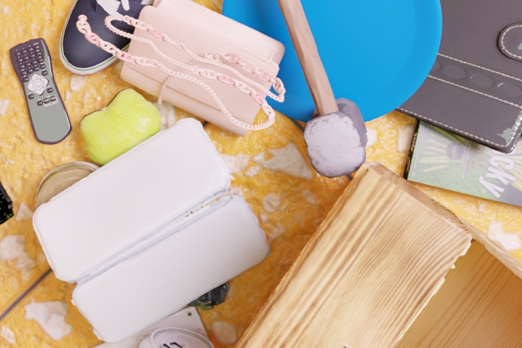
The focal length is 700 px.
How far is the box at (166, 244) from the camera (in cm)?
72.0
